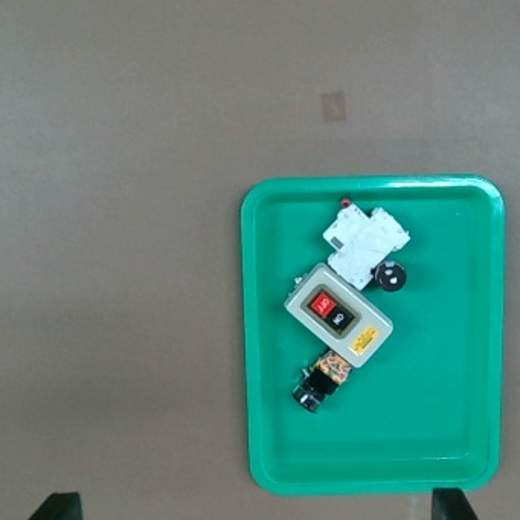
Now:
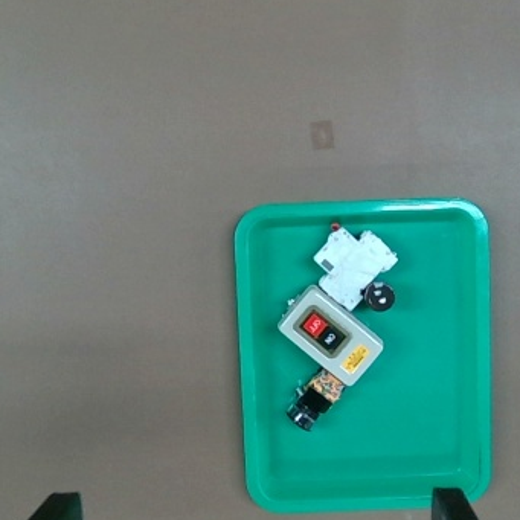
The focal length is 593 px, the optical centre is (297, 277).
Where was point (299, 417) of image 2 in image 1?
[305, 398]
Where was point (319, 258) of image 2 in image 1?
[328, 235]
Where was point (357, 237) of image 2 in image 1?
[368, 214]
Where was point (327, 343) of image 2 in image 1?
[335, 324]
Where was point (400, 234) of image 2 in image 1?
[413, 211]
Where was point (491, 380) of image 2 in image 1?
[502, 363]
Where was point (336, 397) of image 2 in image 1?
[343, 378]
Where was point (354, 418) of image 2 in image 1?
[361, 400]
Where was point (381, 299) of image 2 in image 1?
[392, 279]
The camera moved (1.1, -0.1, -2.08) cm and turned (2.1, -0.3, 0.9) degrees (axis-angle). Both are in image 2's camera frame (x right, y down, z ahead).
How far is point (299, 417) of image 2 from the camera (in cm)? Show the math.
Same point in image 1: (305, 398)
Lens distortion: small
With the camera's turn undone = (305, 398) rotated by (-2.1, 0.3, -0.9) degrees = (310, 421)
Shift in x = 310 - 299 = 11 px
Pixels from centre = 310 - 297 = 13 px
Depth = (focal length × move right - pixels from centre × move ahead) / shift = (593 × 1.1 - 13 × (-2.08)) / 11 = (652.3 - (-27.04)) / 11 = 679.34 / 11 = 61.8 cm
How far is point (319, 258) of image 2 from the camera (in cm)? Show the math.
Same point in image 1: (328, 235)
Lens distortion: small
With the camera's turn undone = (328, 235) rotated by (-2.1, 0.3, -0.9) degrees = (331, 256)
Shift in x = 331 - 319 = 12 px
Pixels from centre = 331 - 297 = 34 px
Depth = (focal length × move right - pixels from centre × move ahead) / shift = (593 × 1.1 - 34 × (-2.08)) / 12 = (652.3 - (-70.72)) / 12 = 723.02 / 12 = 60.3 cm
